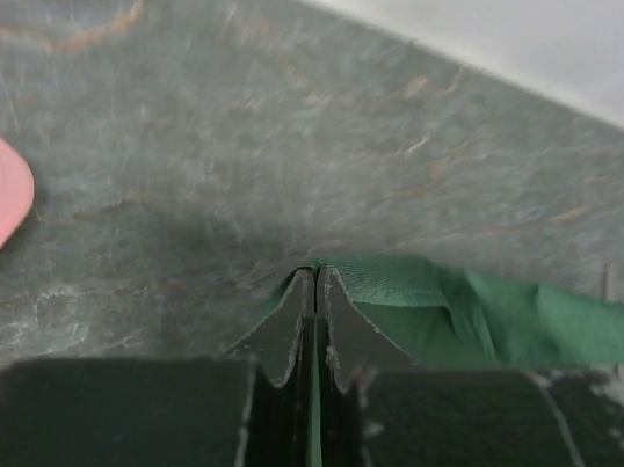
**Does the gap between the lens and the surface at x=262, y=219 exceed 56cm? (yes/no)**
no

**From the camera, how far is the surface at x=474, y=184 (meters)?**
The surface at x=474, y=184 sits about 0.477m away.

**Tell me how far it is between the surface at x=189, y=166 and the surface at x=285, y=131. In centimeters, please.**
I'd say 8.9cm.

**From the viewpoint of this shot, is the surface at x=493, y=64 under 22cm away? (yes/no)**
no

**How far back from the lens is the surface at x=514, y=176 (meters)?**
Looks like 0.511m.

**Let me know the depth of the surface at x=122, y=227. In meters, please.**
Roughly 0.306m.

